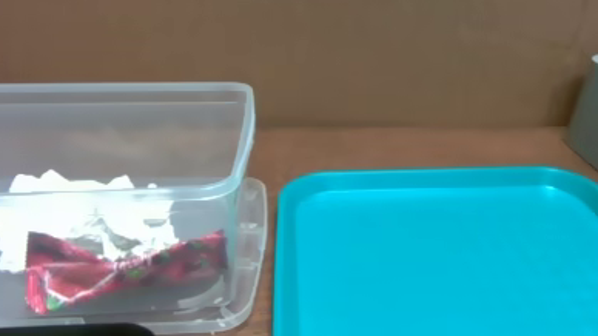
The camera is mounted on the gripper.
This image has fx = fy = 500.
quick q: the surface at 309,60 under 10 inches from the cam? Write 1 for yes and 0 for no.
0

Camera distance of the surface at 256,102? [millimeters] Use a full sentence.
The distance from the camera to the surface at 256,102 is 613 millimeters.

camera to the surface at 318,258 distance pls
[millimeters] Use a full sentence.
From the lens, the surface at 318,258 is about 388 millimeters away.

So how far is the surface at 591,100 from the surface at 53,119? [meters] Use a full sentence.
A straight line from the surface at 591,100 to the surface at 53,119 would be 0.536 meters long.

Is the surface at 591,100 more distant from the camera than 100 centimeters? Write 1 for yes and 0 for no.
0

